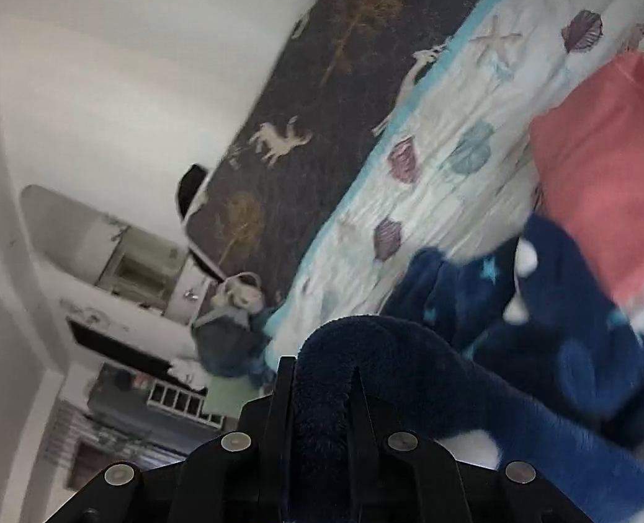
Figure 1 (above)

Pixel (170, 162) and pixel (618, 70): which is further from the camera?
pixel (170, 162)

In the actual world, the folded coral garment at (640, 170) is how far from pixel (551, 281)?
about 12.1 centimetres

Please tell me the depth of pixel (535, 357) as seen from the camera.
about 24.2 centimetres

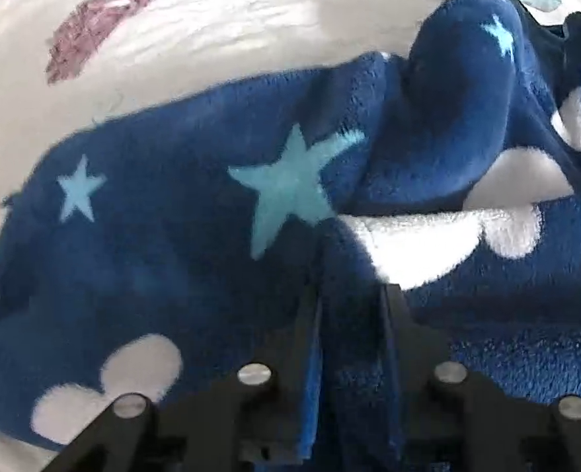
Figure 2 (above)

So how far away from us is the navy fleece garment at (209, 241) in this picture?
about 14.0 centimetres

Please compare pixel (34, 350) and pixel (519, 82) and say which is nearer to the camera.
pixel (34, 350)

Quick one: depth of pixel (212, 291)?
about 13.2 centimetres

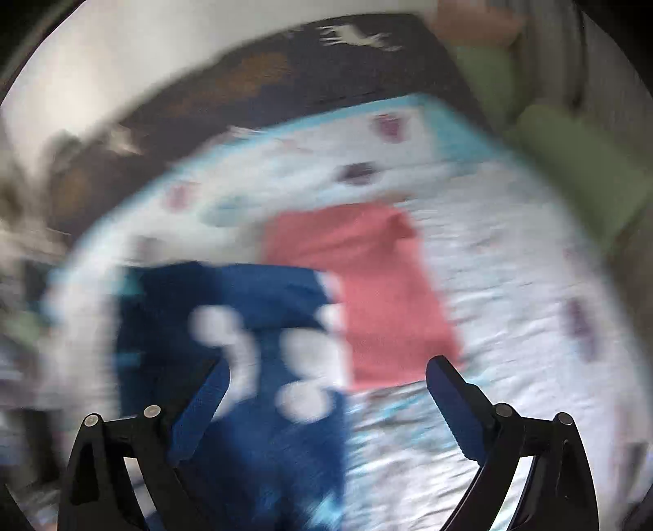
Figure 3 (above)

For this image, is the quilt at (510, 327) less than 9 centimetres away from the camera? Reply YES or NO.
NO

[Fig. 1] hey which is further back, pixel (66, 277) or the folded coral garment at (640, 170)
pixel (66, 277)

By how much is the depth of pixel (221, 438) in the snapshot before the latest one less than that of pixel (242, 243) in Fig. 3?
39.0 centimetres

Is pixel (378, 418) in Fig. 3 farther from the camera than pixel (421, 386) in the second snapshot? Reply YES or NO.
YES

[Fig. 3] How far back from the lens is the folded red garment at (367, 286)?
about 22.5 centimetres

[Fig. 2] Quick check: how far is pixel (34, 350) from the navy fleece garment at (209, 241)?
about 8.4 centimetres

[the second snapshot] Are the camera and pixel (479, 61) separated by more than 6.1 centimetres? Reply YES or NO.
YES

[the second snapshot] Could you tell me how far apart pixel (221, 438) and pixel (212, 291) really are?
about 6.9 centimetres

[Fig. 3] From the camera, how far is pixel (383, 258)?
about 23.4 centimetres

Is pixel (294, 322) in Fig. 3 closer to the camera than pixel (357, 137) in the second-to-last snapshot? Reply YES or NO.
NO

